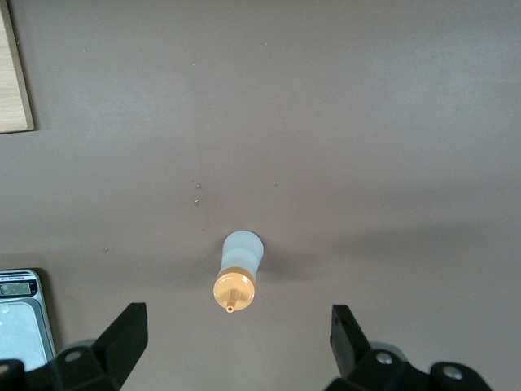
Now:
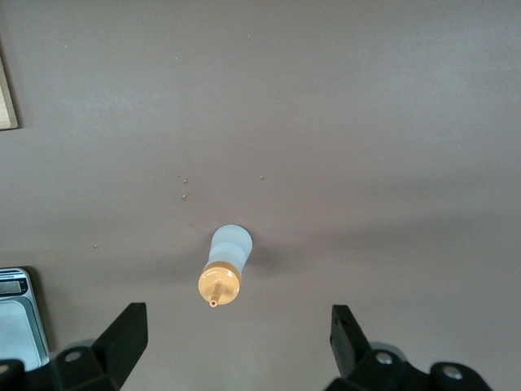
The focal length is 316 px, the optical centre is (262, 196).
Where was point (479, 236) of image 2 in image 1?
[490, 247]
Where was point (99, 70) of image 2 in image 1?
[117, 75]
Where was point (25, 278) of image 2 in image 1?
[35, 279]
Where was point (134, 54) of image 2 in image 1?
[152, 59]
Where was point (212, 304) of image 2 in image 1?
[229, 310]
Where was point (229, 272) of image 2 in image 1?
[244, 278]
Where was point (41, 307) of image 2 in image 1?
[49, 309]
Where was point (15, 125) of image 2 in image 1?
[32, 128]
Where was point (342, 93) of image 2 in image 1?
[356, 102]
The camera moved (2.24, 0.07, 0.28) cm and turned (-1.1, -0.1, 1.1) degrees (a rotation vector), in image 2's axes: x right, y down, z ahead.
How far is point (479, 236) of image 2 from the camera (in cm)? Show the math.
Match in image 1: (490, 247)
Lens distortion: small
Without the rotation = (490, 247) rotated by (1.1, 0.1, -1.1) degrees = (491, 236)
Disparity in x = 491 - 479 = 12 px
Pixels from centre = 491 - 262 = 229 px
Depth = (focal length * move right - pixels from centre * move ahead) / disparity = (316 * 2.24 - 229 * 0.28) / 12 = (707.84 - 64.12) / 12 = 643.72 / 12 = 53.6 cm
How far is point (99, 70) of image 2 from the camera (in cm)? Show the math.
Match in image 1: (117, 75)
Lens distortion: small
Without the rotation = (117, 75) rotated by (1.1, 0.1, -1.1) degrees = (114, 71)
Disparity in x = 114 - 99 = 15 px
Pixels from centre = 114 - 262 = -148 px
Depth = (focal length * move right - pixels from centre * move ahead) / disparity = (316 * 2.24 - (-148) * 0.28) / 15 = (707.84 - (-41.44)) / 15 = 749.28 / 15 = 50.0 cm
